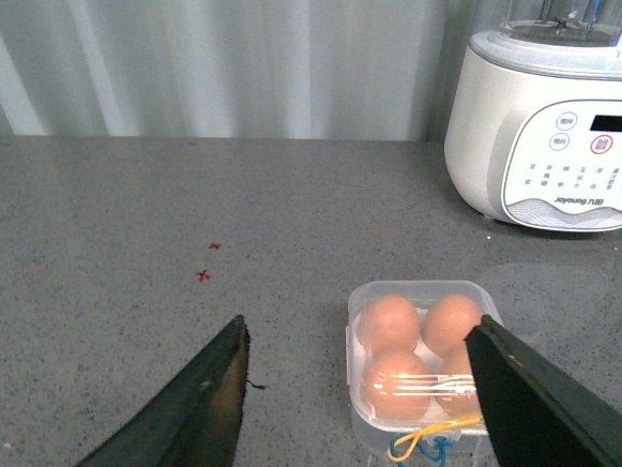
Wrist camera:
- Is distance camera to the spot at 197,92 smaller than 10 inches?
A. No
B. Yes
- A
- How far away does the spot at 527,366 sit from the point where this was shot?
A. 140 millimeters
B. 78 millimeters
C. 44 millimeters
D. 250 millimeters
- B
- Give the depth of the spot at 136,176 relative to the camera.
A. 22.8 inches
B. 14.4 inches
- A
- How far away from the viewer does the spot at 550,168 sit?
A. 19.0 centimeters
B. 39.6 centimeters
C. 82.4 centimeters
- B
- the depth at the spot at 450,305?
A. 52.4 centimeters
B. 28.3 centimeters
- B
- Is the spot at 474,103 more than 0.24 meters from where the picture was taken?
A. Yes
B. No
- A
